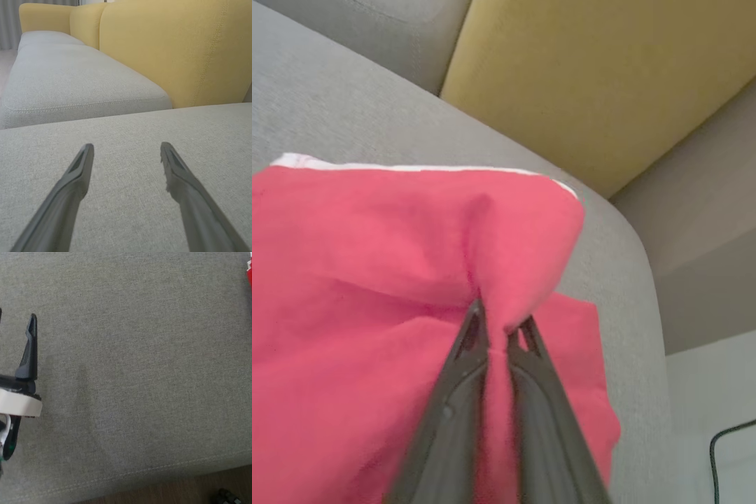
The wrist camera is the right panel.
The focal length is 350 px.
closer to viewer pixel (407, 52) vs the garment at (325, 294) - The garment at (325, 294)
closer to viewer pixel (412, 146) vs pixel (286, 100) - Pixel (286, 100)
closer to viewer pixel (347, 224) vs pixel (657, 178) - Pixel (347, 224)
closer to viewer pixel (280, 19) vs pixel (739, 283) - Pixel (280, 19)
